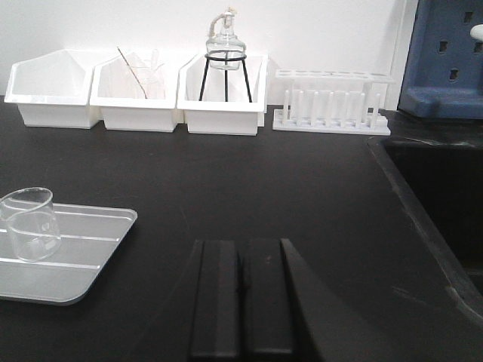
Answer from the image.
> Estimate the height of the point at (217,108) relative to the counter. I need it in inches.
2.2 inches
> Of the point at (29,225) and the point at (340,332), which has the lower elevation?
the point at (29,225)
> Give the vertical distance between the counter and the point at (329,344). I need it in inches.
7.7 inches
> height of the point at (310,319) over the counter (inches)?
7.6 inches
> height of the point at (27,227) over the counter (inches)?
1.3 inches
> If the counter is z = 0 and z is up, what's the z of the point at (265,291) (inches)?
7.3 inches
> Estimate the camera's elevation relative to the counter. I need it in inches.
10.0 inches
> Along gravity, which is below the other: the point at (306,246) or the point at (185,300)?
the point at (306,246)
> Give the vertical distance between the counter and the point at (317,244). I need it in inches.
0.0 inches
